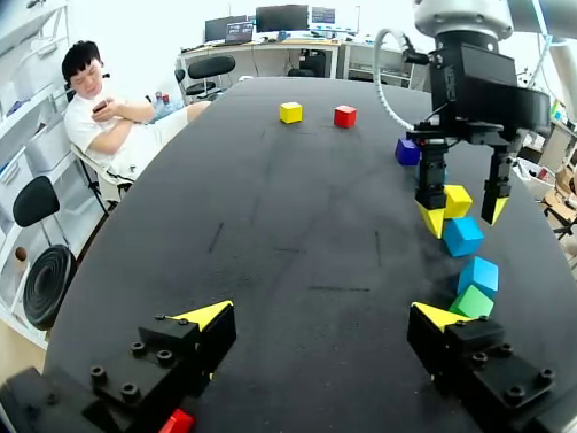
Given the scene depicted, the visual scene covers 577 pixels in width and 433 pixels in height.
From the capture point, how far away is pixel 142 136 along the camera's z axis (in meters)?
1.017

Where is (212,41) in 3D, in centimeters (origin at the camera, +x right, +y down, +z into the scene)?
(-105.5, -220.6, 240.0)

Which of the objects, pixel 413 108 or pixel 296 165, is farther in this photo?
pixel 413 108

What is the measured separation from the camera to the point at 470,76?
113 millimetres

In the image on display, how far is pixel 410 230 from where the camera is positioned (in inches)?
9.35

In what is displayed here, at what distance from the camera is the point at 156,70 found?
1.839 metres

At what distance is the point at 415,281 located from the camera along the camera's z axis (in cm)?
19.5

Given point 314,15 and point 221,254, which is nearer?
point 221,254

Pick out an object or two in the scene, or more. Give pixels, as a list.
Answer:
- red cube (172, 427)

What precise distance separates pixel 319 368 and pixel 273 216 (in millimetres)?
160

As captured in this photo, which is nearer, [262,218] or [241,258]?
[241,258]

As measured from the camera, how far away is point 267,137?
0.385m

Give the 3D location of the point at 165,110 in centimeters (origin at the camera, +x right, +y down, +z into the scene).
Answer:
(-94.6, -77.8, 152.6)

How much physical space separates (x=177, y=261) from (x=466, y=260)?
30.2 centimetres

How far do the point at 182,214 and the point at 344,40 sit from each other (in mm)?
2544

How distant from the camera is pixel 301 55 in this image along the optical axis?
2045 millimetres

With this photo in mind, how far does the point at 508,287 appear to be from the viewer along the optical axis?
0.559 feet

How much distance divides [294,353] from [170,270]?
0.465 feet
